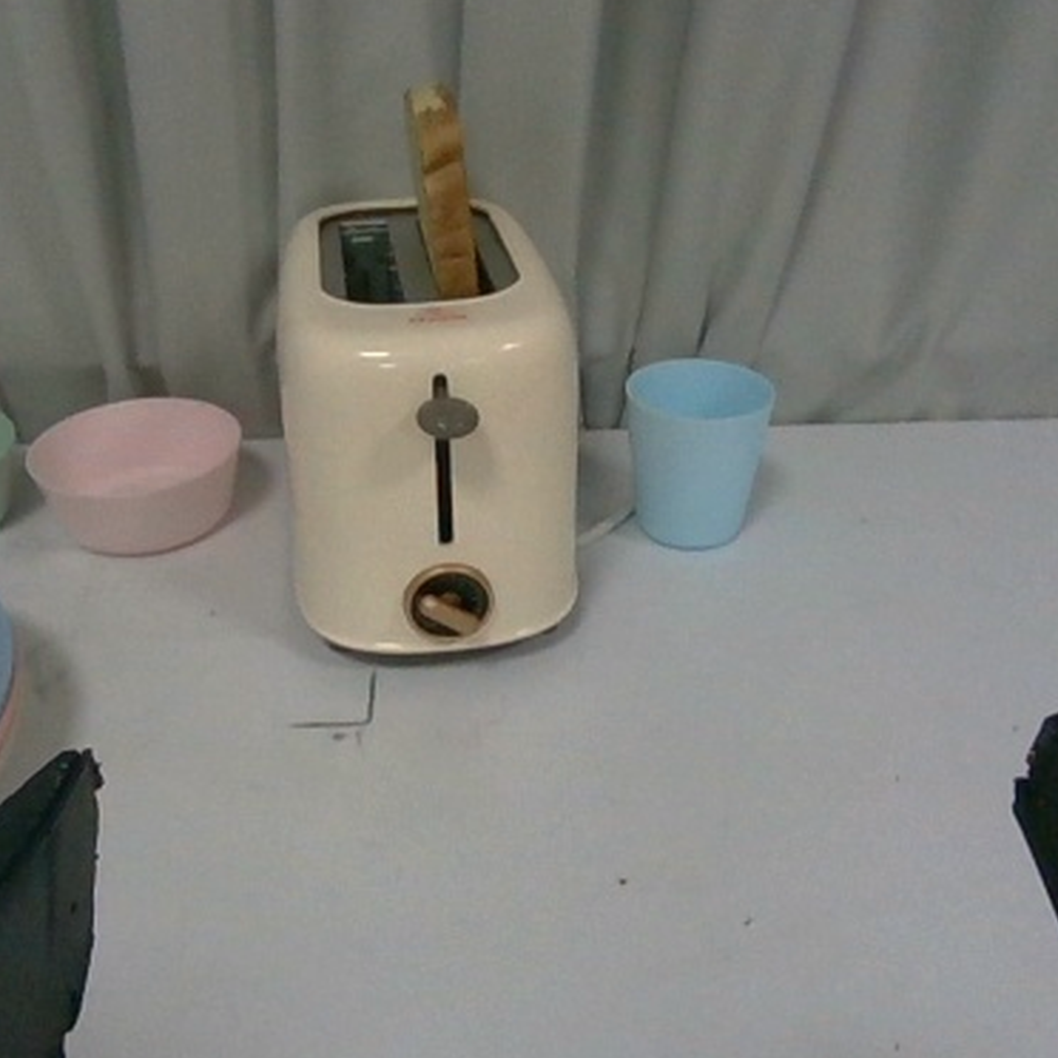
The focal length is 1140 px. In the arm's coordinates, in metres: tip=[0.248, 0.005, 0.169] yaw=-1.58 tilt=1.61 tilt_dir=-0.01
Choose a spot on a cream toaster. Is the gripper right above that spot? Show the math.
Cream toaster: at (428, 476)
Spot straight below the gripper: below the image
Gap right in the image: about -0.012 m
Gap up in the image: about 0.343 m
Image right, in the arm's axes = (cos(yaw), sin(yaw)) = (cos(-1.58), sin(-1.58)) = (-0.009, -1.000)
Image up, in the arm's axes = (-sin(yaw), cos(yaw)) = (1.000, -0.009)
Move = gap right * image right + gap up * image up = -0.012 * (-0.009, -1.000) + 0.343 * (1.000, -0.009) = (0.343, 0.009) m
Goal = tip + move = (0.248, 0.005) + (0.343, 0.009) = (0.591, 0.014) m
Length of the move = sqrt(0.343^2 + 0.009^2) = 0.343 m
Lined up (within 0.02 m)? 0.343 >= 0.02, so no
